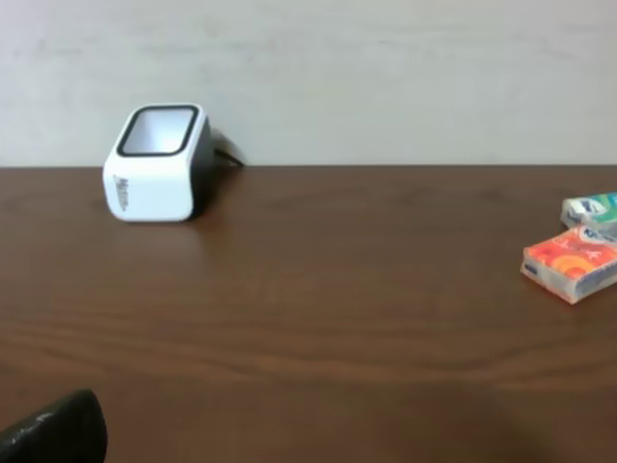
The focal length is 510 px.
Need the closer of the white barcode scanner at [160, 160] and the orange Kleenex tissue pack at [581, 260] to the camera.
The orange Kleenex tissue pack

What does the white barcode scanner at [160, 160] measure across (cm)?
10.7 centimeters

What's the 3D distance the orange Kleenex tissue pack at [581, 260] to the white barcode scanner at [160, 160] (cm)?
38.1 centimeters

